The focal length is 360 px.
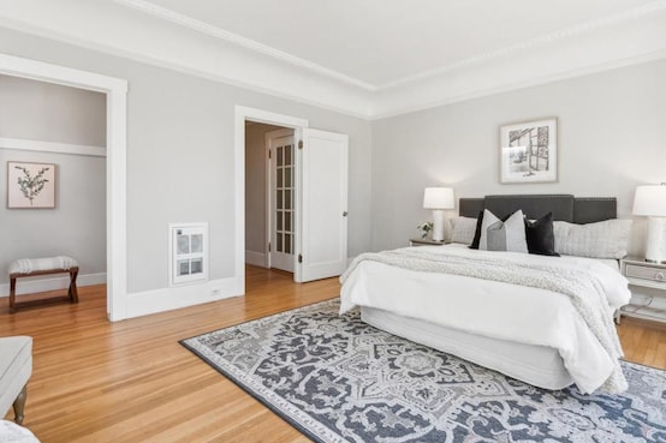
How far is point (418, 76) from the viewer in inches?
185

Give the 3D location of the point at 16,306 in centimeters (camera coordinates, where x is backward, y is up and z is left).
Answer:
(-364, -85, 317)

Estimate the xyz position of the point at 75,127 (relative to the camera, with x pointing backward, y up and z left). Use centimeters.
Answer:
(-447, 118, 323)

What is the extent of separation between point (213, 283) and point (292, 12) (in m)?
2.87

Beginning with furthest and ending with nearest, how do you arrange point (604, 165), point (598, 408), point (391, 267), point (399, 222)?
point (399, 222) > point (604, 165) > point (391, 267) > point (598, 408)

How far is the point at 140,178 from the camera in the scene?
3485mm

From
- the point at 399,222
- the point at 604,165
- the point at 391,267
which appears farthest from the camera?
the point at 399,222

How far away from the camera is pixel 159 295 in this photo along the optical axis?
3661 millimetres

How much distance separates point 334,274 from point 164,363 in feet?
10.0

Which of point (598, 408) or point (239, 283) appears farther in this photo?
point (239, 283)

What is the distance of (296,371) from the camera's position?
2.43 metres

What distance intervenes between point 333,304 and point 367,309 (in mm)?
775

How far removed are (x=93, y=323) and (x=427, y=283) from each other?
9.73 ft

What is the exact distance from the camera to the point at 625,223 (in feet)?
11.1

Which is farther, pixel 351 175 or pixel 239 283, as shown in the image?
pixel 351 175

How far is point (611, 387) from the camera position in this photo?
6.67ft

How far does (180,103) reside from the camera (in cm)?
371

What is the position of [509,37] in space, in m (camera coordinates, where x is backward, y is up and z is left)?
(-3.64, 1.87, -1.79)

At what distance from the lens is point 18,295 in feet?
13.4

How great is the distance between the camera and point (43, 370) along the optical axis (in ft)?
7.87

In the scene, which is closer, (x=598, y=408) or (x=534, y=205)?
(x=598, y=408)

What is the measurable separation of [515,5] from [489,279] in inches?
92.1

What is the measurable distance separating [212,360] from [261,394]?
0.60 m
